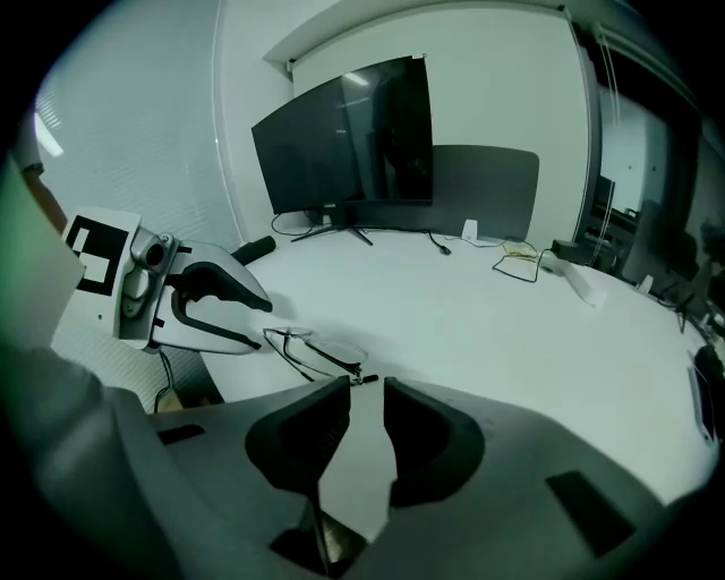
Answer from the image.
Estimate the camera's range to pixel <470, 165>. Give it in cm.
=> 34.7 cm
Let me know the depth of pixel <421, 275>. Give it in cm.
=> 31.5 cm
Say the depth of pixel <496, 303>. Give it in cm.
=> 22.6 cm
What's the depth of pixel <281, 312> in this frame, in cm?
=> 26.8 cm
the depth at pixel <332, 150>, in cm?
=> 40.8 cm
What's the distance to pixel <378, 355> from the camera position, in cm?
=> 18.4 cm
